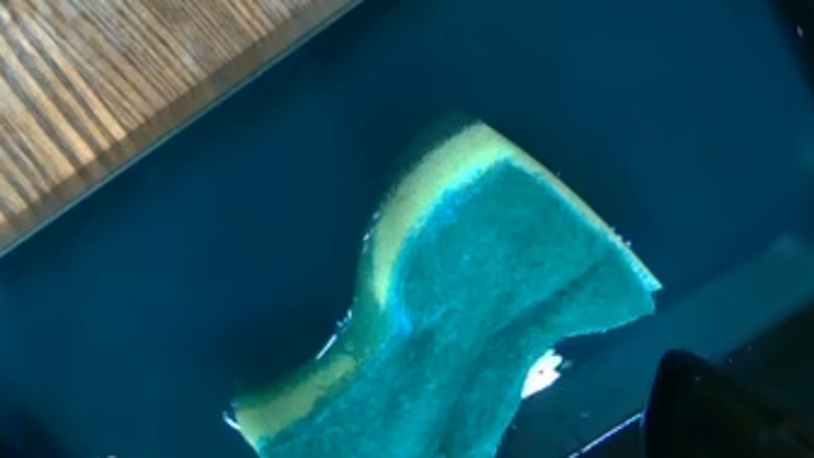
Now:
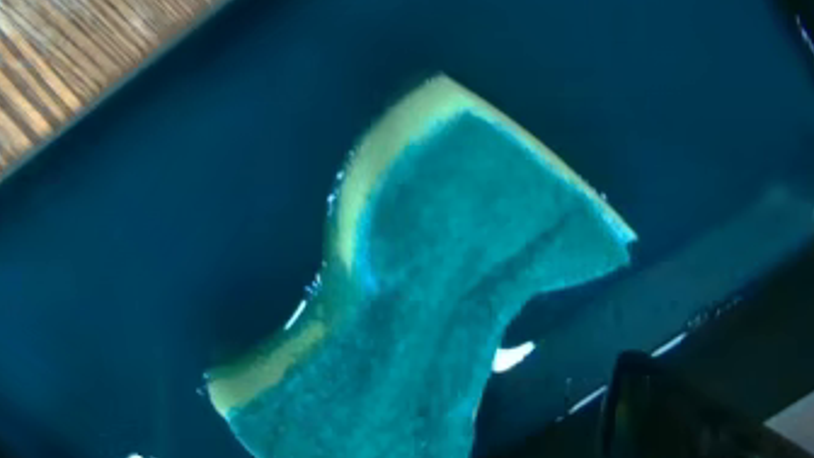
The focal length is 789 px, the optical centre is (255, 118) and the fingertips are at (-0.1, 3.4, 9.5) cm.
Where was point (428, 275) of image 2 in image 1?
[462, 317]
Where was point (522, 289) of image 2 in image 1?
[549, 334]
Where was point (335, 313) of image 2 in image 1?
[365, 349]
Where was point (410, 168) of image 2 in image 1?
[450, 214]
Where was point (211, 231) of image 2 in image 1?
[247, 264]
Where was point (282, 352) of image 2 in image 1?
[310, 385]
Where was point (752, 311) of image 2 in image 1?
[762, 362]
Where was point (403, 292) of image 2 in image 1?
[436, 332]
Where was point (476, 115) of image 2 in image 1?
[515, 164]
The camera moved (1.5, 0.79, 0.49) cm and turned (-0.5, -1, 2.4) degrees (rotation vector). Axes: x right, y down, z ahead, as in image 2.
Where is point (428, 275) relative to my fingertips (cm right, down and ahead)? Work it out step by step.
Same point in image 1: (462, 317)
Lens distortion: small
Without the rotation = (462, 317) rotated by (0.5, 1, -2.4) degrees = (484, 301)
Disparity in x = 484 - 428 = 56 px
Pixels from centre = 484 - 255 = 229 px
Depth = (focal length * move right - pixels from centre * move ahead) / disparity = (789 * 1.5 - 229 * 0.49) / 56 = (1183.5 - 112.21) / 56 = 1071.29 / 56 = 19.1 cm
Right of the camera = (x - centre x) * depth / focal length = (428 - 255) * 19.1 / 789 = 4.2 cm
Down from the camera = (y - centre y) * depth / focal length = (275 - 118) * 19.1 / 789 = 3.8 cm
Offset = (right, down, depth) - fingertips = (4.2, 3.8, 19.1) - (-0.1, 3.4, 9.5) = (4.3, 0.4, 9.6) cm
Is that point where the fingertips would close? no
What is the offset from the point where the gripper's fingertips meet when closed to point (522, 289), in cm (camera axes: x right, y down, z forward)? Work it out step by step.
Same point in image 1: (549, 334)
Lens distortion: small
Without the rotation = (549, 334) rotated by (0.5, 1, -2.4) degrees = (573, 315)
Disparity in x = 573 - 522 = 51 px
Pixels from centre = 573 - 255 = 318 px
Depth = (focal length * move right - pixels from centre * move ahead) / disparity = (789 * 1.5 - 318 * 0.49) / 51 = (1183.5 - 155.82) / 51 = 1027.68 / 51 = 20.2 cm
Right of the camera = (x - centre x) * depth / focal length = (522 - 255) * 20.2 / 789 = 6.8 cm
Down from the camera = (y - centre y) * depth / focal length = (289 - 118) * 20.2 / 789 = 4.4 cm
Offset = (right, down, depth) - fingertips = (6.8, 4.4, 20.2) - (-0.1, 3.4, 9.5) = (6.9, 1.0, 10.7) cm
Is that point where the fingertips would close? no
